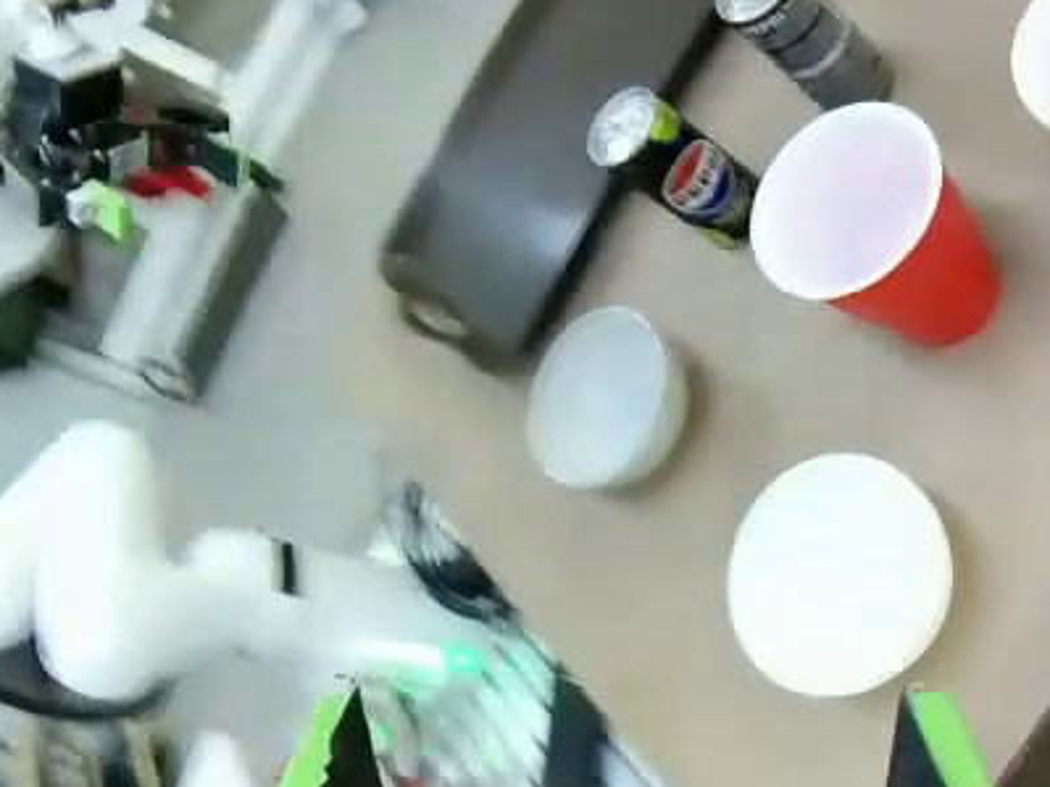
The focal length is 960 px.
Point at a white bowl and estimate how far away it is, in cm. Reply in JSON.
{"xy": [611, 390], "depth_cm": 58.8}
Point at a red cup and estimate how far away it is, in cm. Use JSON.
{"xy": [861, 227], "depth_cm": 42.4}
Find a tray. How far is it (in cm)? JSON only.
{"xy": [482, 259], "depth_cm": 78.7}
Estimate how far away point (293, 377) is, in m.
3.195
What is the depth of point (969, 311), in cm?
43.9
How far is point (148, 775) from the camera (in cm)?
289.2
